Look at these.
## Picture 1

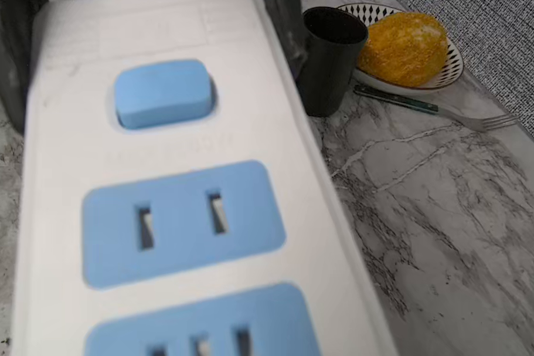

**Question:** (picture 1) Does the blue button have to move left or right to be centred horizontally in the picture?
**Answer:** Right

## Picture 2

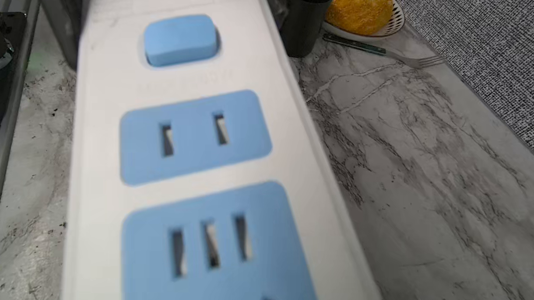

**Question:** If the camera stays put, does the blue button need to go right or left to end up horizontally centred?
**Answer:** Right

